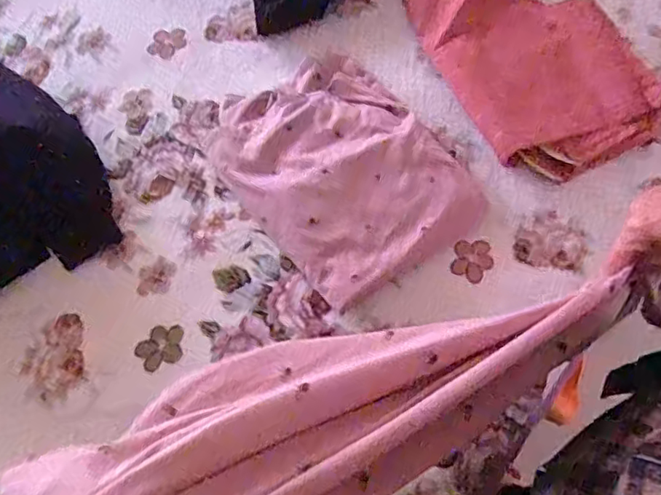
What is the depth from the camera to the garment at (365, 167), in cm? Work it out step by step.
Edges: (230, 99), (389, 281)
True size parallel to the image plane ≈ 32.6 cm
Apparent size = √((389 - 230)² + (281 - 99)²) = 242 px
Focal length ≈ 580 px
Distance = focal length · true size / apparent size = 580 · 32.6 / 242 = 78.1 cm
